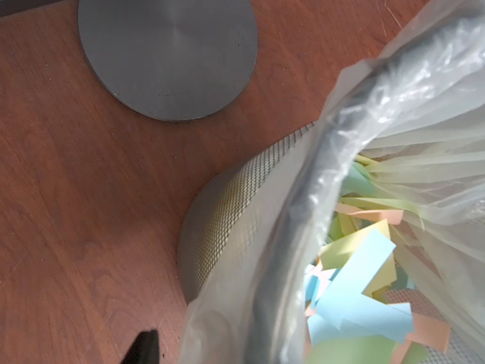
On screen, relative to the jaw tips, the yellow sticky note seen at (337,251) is higher.
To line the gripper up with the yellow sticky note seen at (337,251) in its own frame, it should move 85mm to the right and 63mm down.
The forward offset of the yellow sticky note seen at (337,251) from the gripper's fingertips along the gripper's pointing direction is 101mm.
